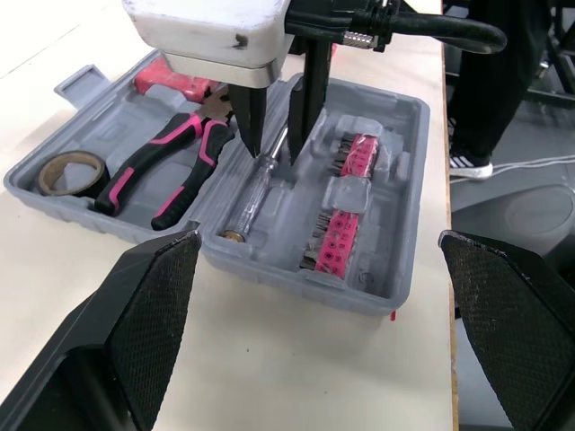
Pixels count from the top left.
Depth difference? the open grey tool case at 278,270 vs. the point at 121,417.
(a) 0.03m
(b) 0.02m
(c) 0.13m
(d) 0.06m
c
I'm checking: the pliers at 142,160 further than 0.4m from the camera?
(a) No
(b) Yes
a
Estimate depth: the point at 141,318.
(a) 0.04m
(b) 0.02m
(c) 0.07m
(d) 0.01m
c
Is the point at 446,391 in excess of 0.3m from the lens?
(a) No
(b) Yes
a
